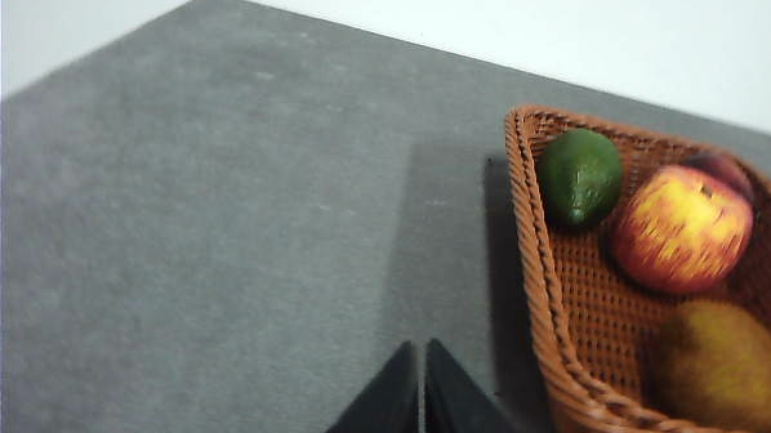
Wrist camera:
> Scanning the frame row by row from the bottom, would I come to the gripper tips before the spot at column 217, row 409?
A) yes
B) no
B
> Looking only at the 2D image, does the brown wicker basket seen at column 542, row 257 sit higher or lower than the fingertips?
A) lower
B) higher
B
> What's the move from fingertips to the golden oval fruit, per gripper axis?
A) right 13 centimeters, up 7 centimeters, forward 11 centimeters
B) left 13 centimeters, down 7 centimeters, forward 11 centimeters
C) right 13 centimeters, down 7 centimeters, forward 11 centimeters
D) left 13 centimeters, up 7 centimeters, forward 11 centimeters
C
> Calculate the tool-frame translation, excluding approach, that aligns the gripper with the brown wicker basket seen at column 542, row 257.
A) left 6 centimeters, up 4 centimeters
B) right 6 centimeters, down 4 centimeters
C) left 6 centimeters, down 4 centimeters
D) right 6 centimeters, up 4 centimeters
B
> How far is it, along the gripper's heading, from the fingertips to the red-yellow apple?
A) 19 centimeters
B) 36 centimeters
A
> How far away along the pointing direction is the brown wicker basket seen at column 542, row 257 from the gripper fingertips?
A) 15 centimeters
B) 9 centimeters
A
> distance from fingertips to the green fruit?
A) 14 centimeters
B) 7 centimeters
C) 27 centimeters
C
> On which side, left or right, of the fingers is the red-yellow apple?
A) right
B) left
A
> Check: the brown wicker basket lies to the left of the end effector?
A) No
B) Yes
A
